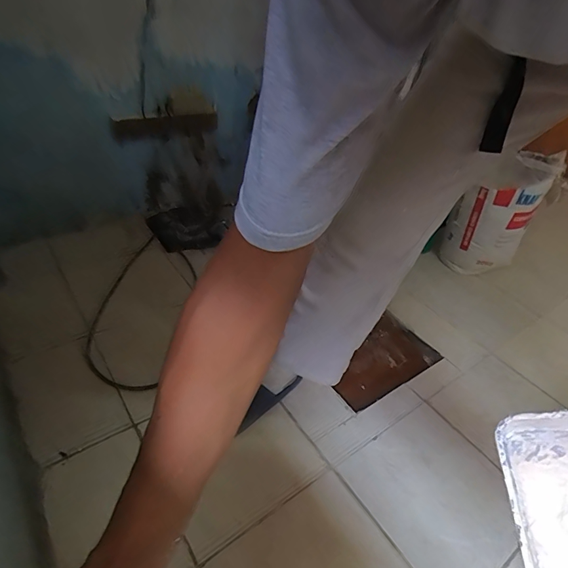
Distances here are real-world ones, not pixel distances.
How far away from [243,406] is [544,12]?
32.2 cm

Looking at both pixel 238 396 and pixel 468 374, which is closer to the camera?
pixel 238 396

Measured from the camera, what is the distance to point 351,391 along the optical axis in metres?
1.012

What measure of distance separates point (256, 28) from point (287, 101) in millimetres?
1578

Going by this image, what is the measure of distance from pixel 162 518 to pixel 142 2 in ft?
4.759

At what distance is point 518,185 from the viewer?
122.4cm

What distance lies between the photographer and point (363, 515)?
743 mm

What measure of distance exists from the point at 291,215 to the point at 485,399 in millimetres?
943

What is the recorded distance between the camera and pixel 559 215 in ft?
6.257

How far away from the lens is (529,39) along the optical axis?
0.791ft

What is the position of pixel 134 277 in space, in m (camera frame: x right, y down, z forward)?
(-0.460, -0.019, 1.202)

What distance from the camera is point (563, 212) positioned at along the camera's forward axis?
1.908 metres

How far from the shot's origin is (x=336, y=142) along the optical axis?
21.5 cm

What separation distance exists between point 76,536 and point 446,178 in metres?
0.888

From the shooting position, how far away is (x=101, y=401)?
35.04 inches

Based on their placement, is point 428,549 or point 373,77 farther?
point 428,549

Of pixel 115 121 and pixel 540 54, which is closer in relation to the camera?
pixel 540 54

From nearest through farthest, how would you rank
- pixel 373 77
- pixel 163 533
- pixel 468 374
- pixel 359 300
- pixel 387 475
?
1. pixel 373 77
2. pixel 163 533
3. pixel 359 300
4. pixel 387 475
5. pixel 468 374

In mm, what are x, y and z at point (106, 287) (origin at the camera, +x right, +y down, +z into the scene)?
(-603, 12, 1333)

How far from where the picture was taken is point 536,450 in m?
0.360

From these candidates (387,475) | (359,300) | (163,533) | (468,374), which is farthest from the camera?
(468,374)

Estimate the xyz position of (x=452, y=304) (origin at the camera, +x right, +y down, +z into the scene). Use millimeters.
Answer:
(628, 74, 1457)

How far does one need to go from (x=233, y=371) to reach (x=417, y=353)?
957 mm
